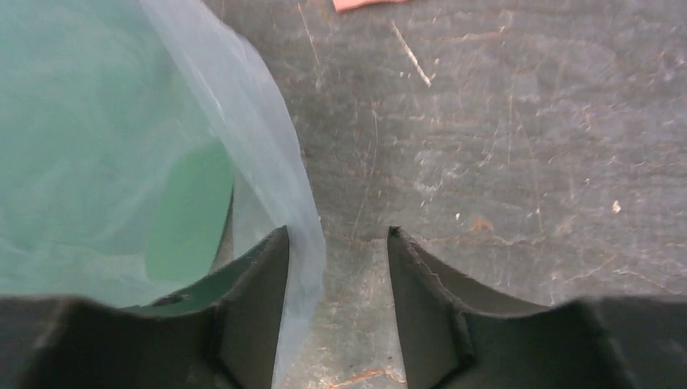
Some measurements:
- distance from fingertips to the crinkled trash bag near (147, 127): 10.0 inches
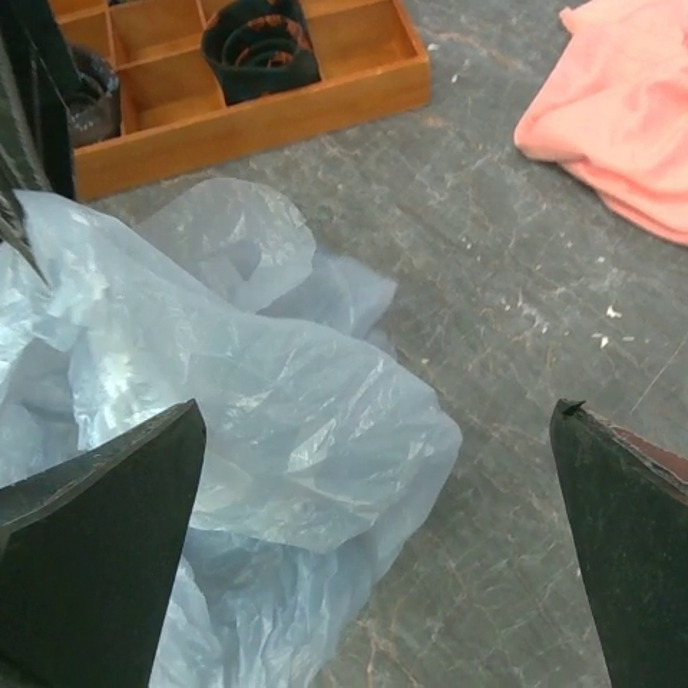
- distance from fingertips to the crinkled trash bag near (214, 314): 1.9 inches
